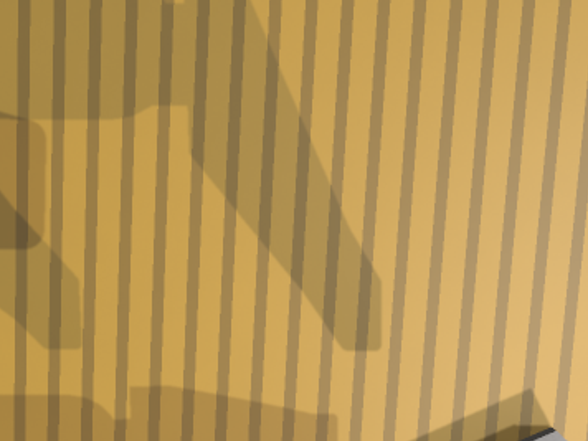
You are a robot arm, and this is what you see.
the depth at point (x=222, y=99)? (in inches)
7 in
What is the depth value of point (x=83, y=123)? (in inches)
7 in
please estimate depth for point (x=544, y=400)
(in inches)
7 in
